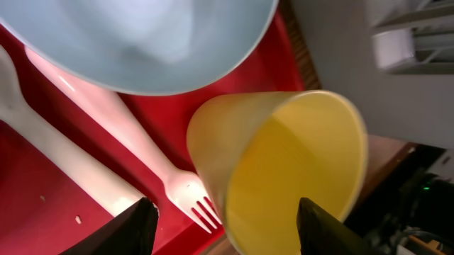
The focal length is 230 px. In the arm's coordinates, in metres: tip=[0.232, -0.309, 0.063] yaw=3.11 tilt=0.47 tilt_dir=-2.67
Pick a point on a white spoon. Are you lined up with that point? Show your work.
White spoon: at (49, 153)
Where the gripper would land: (191, 163)
Offset right in the image ≈ -0.073 m
Offset up in the image ≈ 0.014 m
Image right, in the arm's axes = (cos(yaw), sin(yaw)) = (cos(3.11), sin(3.11)) = (-1.000, 0.032)
Image up, in the arm's axes = (-sin(yaw), cos(yaw)) = (-0.032, -1.000)
Move = offset right * image right + offset up * image up = -0.073 * (-1.000, 0.032) + 0.014 * (-0.032, -1.000) = (0.073, -0.016) m
New position = tip + move = (0.232, -0.309) + (0.073, -0.016) = (0.305, -0.325) m
Length of the move = sqrt(0.073^2 + (-0.016)^2) = 0.075 m
Lined up (within 0.02 m)? 0.075 >= 0.02, so no
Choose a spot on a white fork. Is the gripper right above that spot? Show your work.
White fork: at (189, 198)
Where the gripper would land: (191, 163)
Offset right in the image ≈ 0.003 m
Offset up in the image ≈ -0.037 m
Image right, in the arm's axes = (cos(yaw), sin(yaw)) = (cos(3.11), sin(3.11)) = (-1.000, 0.032)
Image up, in the arm's axes = (-sin(yaw), cos(yaw)) = (-0.032, -1.000)
Move = offset right * image right + offset up * image up = 0.003 * (-1.000, 0.032) + (-0.037) * (-0.032, -1.000) = (-0.002, 0.037) m
New position = tip + move = (0.232, -0.309) + (-0.002, 0.037) = (0.230, -0.272) m
Length of the move = sqrt((-0.002)^2 + 0.037^2) = 0.037 m
Lined up (within 0.02 m)? 0.037 >= 0.02, so no
